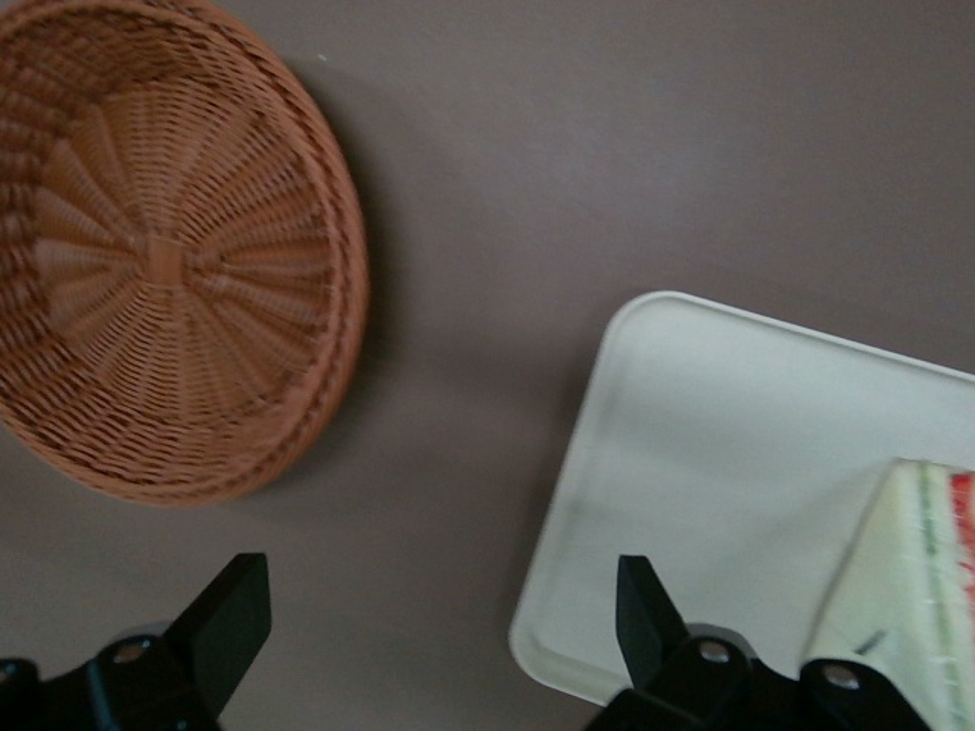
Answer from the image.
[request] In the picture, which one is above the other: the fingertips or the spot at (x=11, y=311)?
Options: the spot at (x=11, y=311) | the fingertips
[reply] the spot at (x=11, y=311)
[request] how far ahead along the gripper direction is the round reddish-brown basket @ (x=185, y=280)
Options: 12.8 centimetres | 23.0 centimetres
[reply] 23.0 centimetres
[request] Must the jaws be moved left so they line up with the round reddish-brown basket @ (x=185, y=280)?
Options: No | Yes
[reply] Yes
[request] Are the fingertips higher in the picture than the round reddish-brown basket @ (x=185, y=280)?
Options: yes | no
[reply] no
